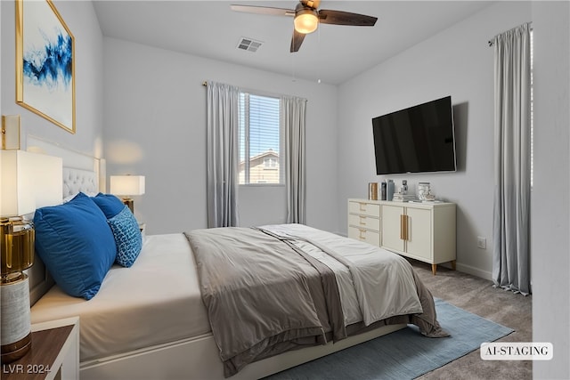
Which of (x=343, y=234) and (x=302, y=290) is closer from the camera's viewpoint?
(x=302, y=290)

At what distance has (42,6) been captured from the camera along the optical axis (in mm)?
1703

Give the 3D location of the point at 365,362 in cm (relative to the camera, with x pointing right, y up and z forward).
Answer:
(48, -104, 166)

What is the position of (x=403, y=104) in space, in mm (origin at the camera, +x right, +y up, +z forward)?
(1713, 1232, 3965)

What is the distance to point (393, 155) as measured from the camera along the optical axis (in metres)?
4.03

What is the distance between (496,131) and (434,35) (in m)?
1.57

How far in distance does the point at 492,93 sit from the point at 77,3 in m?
4.11

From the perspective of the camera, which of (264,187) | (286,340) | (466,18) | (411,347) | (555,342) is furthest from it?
(264,187)

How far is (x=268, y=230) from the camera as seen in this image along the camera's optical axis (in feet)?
9.23

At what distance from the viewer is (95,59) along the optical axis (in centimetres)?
314

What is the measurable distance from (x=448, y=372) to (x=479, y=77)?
9.82ft

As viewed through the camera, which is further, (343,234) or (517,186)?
(343,234)

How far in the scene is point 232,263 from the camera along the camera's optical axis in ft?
5.54

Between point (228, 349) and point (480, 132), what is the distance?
3322mm

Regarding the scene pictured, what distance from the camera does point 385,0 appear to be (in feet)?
9.39

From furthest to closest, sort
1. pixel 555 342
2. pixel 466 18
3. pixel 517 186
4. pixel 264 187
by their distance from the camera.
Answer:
pixel 264 187 > pixel 466 18 > pixel 517 186 > pixel 555 342

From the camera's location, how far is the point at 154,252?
2.04 m

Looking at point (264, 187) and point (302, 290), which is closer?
point (302, 290)

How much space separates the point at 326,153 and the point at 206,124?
2.28m

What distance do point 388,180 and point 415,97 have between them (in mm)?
1195

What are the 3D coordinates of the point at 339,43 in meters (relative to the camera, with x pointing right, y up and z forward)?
(0.74, 1.99, 3.72)

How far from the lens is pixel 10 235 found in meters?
0.88

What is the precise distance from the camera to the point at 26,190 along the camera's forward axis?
2.83 ft
